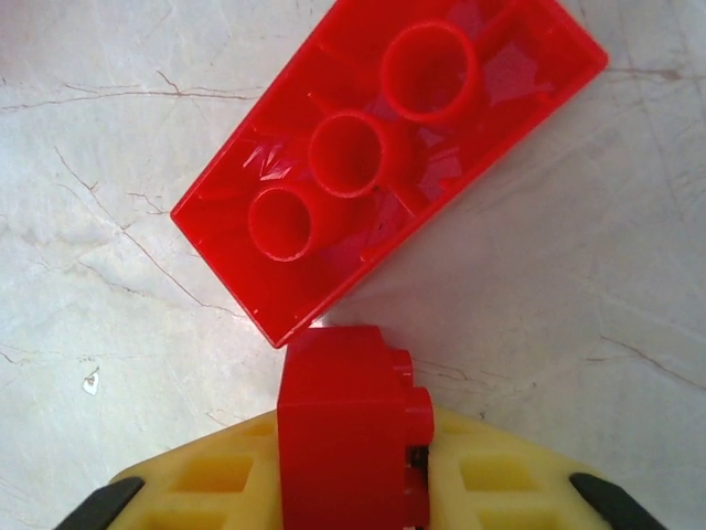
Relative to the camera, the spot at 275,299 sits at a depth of 82 mm.
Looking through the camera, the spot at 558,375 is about 82 mm away.
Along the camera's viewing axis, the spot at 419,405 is 69 mm out.
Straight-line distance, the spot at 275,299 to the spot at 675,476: 80 mm.
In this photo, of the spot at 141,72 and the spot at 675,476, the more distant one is the spot at 141,72.
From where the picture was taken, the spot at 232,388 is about 113 mm away.
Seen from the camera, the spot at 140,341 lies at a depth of 122 mm.
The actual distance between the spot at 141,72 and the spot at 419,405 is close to 98 mm.
